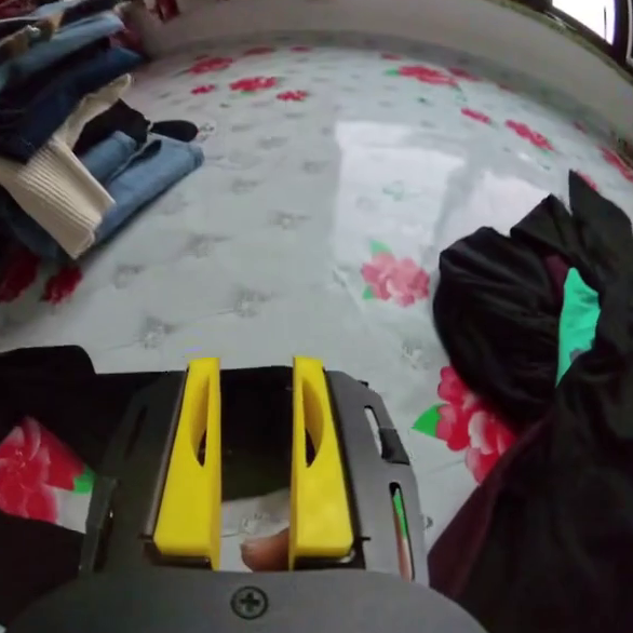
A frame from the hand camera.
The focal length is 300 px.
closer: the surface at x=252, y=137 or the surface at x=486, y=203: surface at x=486, y=203
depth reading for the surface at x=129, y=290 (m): 0.40
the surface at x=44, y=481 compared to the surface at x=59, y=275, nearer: surface at x=44, y=481
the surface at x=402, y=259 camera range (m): 0.43
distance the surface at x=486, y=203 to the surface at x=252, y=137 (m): 0.50
